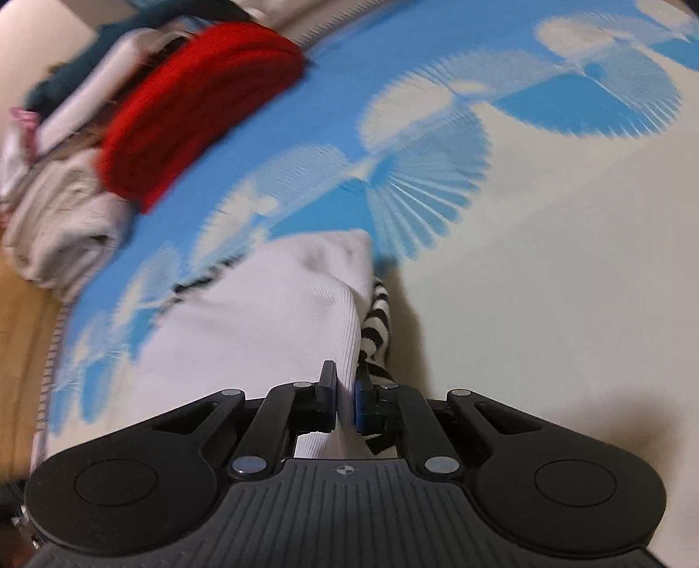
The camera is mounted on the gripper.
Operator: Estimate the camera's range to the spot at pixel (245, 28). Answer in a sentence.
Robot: The estimated depth of the spot at pixel (245, 28) from the camera is 61.3cm.
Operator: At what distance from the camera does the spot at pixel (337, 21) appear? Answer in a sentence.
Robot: From the viewpoint of this photo, the spot at pixel (337, 21) is 86.4cm away.
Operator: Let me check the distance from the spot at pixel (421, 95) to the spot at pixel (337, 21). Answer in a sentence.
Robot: The spot at pixel (421, 95) and the spot at pixel (337, 21) are 87.5cm apart.
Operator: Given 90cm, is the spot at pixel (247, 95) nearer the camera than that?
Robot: yes
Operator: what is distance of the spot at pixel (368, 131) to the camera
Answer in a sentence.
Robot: Measured from the camera, the spot at pixel (368, 131) is 39.3cm away.
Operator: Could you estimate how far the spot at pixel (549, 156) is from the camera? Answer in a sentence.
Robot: The camera sees the spot at pixel (549, 156) at a depth of 23.5cm.
